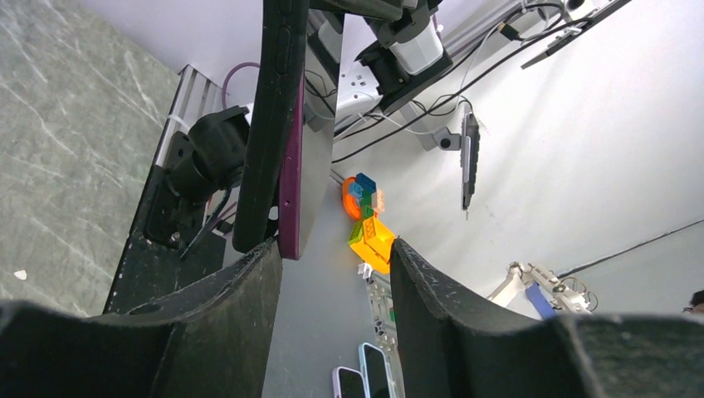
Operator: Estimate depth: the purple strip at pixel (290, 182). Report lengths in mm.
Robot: 124 mm
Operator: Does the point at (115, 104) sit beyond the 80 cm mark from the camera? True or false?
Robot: False
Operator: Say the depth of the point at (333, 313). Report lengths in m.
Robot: 0.659 m
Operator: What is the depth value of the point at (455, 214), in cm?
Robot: 148.9 cm
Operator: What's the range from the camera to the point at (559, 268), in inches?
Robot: 81.6 in
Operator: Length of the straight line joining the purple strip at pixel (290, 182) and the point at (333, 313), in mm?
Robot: 576 mm
